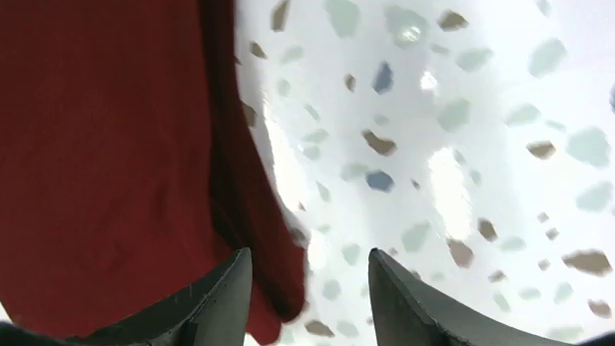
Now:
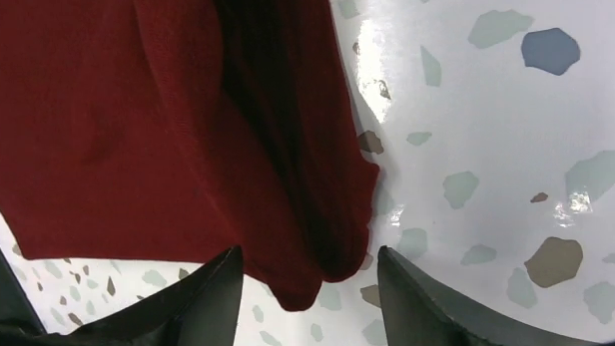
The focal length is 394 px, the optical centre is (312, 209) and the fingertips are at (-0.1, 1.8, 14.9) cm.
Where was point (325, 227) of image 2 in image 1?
[277, 290]
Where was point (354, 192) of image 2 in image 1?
[292, 265]
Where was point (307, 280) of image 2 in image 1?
[271, 323]
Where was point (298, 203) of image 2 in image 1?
[257, 278]
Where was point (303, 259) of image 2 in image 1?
[267, 312]
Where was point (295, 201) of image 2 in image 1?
[255, 277]
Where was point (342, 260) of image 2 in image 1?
[291, 307]
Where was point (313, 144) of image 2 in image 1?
[263, 241]
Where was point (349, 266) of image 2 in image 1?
[296, 311]
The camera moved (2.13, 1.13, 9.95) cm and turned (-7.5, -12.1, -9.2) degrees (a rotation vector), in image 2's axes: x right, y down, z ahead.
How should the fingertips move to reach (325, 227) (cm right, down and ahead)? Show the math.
Same point in image 1: (277, 290)
Lens distortion: small
With the camera's turn undone = (277, 290) rotated by (7.5, 12.1, 9.2) degrees = (352, 238)
Disparity in x = 352 - 325 = 27 px
Pixels from centre = 352 - 312 = 40 px
Depth = (focal length * move right - pixels from centre * move ahead) / disparity = (394 * 2.13 - 40 * 9.95) / 27 = (839.22 - 398) / 27 = 441.22 / 27 = 16.3 cm
Right of the camera = (x - centre x) * depth / focal length = (325 - 312) * 16.3 / 394 = 0.5 cm
Down from the camera = (y - centre y) * depth / focal length = (227 - 209) * 16.3 / 394 = 0.7 cm
From the fingertips = (right, down, depth) - fingertips = (0.5, 0.7, 16.3) - (-0.1, 1.8, 14.9) = (0.6, -1.1, 1.4) cm
Between the fingers? no
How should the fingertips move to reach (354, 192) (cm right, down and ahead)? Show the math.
Same point in image 1: (292, 265)
Lens distortion: small
With the camera's turn undone = (292, 265) rotated by (7.5, 12.1, 9.2) degrees = (371, 216)
Disparity in y = 216 - 192 = 24 px
Pixels from centre = 216 - 209 = 7 px
Depth = (focal length * move down - pixels from centre * move ahead) / disparity = (394 * 1.13 - 7 * 9.95) / 24 = (445.22 - 69.65) / 24 = 375.57 / 24 = 15.6 cm
Right of the camera = (x - centre x) * depth / focal length = (354 - 312) * 15.6 / 394 = 1.7 cm
Down from the camera = (y - centre y) * depth / focal length = (192 - 209) * 15.6 / 394 = -0.7 cm
From the fingertips = (right, down, depth) - fingertips = (1.7, -0.7, 15.6) - (-0.1, 1.8, 14.9) = (1.8, -2.5, 0.7) cm
Between the fingers? no
